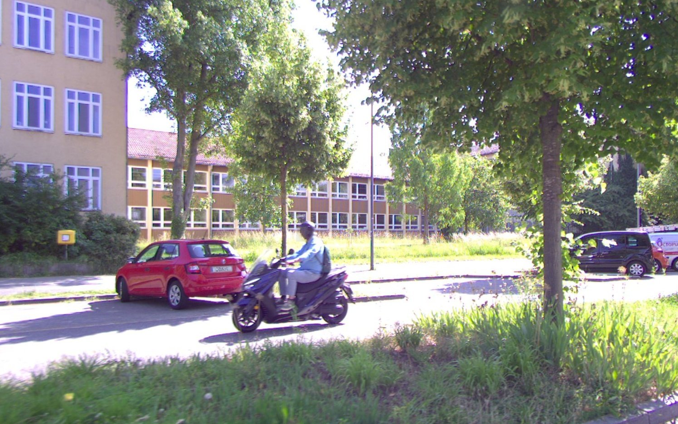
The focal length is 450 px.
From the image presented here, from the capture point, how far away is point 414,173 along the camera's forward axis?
34.4 metres

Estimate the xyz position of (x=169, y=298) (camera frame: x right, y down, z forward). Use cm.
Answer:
(-357, 175, 946)

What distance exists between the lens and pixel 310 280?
300 inches

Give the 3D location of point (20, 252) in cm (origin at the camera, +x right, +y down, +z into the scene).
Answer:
(-1103, 136, 1563)

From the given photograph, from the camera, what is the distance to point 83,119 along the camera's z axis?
2212cm

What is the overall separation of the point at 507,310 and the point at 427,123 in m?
2.49

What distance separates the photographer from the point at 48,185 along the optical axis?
57.0 feet

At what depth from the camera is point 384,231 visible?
56913 mm

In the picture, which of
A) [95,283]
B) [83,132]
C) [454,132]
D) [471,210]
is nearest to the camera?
[454,132]

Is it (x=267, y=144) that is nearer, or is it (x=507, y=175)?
(x=507, y=175)

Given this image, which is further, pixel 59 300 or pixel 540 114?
pixel 59 300

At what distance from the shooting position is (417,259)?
77.8 ft

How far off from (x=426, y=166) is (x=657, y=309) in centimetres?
2986

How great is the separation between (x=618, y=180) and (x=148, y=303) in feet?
164

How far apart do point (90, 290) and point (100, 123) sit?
1310cm

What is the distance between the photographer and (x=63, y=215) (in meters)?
17.0

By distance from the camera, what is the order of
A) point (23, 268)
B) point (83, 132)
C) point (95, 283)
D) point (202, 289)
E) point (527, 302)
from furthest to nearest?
point (83, 132)
point (23, 268)
point (95, 283)
point (202, 289)
point (527, 302)

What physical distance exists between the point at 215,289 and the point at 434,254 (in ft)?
58.9

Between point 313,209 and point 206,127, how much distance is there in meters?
29.3

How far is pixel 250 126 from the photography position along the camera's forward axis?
1155 cm

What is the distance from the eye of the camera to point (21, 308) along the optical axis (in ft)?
33.5

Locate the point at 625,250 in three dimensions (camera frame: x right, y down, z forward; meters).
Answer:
(11.23, 1.46, 17.34)

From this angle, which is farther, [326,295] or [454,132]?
[326,295]
